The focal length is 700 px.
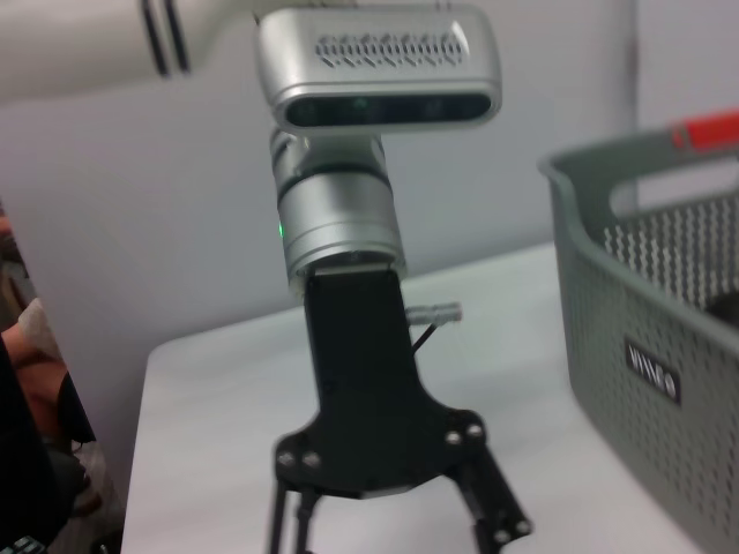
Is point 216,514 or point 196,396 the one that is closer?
point 216,514

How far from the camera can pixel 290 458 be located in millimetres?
294

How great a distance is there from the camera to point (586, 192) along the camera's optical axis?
0.536 meters

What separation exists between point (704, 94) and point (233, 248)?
0.514 metres

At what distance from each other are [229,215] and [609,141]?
0.407 meters

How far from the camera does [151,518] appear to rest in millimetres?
514

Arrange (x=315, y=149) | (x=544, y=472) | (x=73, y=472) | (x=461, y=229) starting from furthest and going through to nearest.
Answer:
(x=73, y=472), (x=461, y=229), (x=544, y=472), (x=315, y=149)

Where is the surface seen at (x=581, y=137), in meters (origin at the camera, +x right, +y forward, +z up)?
(0.242, 0.833, 0.168)

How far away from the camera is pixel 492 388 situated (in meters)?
0.590

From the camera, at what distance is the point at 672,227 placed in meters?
0.569

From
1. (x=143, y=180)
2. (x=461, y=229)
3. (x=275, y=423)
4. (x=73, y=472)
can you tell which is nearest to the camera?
(x=275, y=423)

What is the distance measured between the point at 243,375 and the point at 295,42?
1.525ft

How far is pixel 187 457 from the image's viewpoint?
0.576 m

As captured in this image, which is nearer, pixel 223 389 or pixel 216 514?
pixel 216 514

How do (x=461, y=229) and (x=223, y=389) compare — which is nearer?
(x=223, y=389)

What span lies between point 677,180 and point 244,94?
0.491m

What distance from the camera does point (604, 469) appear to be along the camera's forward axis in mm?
480

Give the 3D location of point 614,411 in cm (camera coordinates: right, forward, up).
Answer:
(15.6, 46.2, -8.7)

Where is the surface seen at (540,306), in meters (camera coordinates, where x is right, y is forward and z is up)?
(0.165, 0.706, -0.027)

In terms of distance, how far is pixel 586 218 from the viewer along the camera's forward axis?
54.6cm

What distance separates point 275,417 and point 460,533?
0.704 ft

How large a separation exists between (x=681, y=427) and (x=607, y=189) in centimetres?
21.7

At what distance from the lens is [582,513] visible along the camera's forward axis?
448 millimetres
